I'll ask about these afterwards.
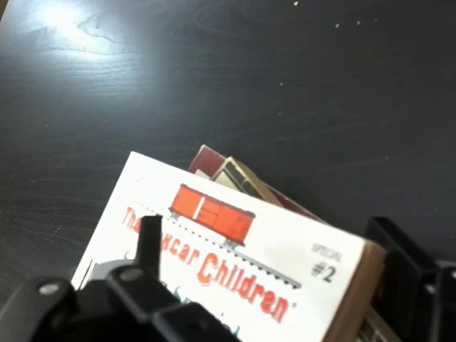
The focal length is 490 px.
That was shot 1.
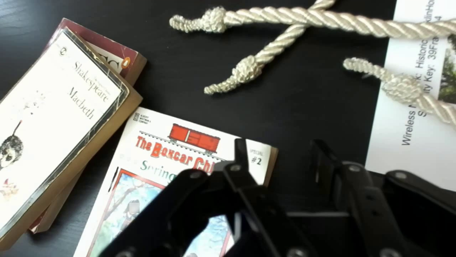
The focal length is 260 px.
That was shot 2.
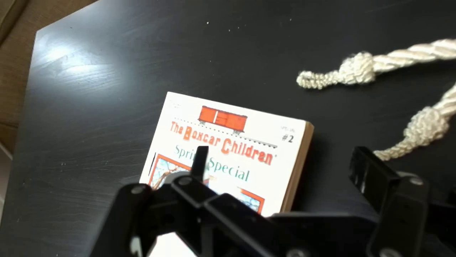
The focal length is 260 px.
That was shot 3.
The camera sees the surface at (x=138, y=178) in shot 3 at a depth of 29.3 centimeters.
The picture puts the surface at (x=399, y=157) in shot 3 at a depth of 17.7 centimeters.
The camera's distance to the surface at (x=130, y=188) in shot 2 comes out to 22.5 centimeters.
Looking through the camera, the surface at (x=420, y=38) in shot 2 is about 19.3 centimeters away.
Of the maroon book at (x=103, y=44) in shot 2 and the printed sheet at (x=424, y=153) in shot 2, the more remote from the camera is the maroon book.
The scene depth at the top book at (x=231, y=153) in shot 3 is 19.3 centimeters.
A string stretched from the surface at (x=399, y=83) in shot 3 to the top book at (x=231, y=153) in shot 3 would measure 12.9 centimeters.
